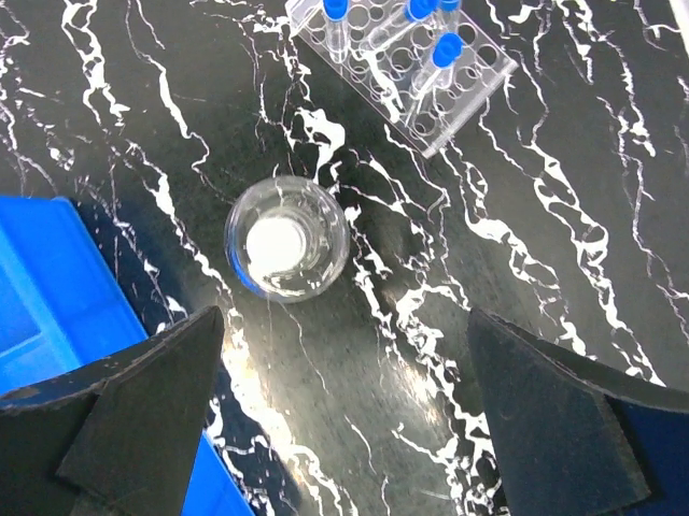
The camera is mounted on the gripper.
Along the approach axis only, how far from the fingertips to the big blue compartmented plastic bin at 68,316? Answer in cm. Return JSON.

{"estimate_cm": 5.3}

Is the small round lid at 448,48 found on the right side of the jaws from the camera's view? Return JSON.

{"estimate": true}

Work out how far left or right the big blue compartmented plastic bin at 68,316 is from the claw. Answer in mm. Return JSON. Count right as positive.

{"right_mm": -162}

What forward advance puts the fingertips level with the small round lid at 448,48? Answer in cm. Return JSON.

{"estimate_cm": 13.6}

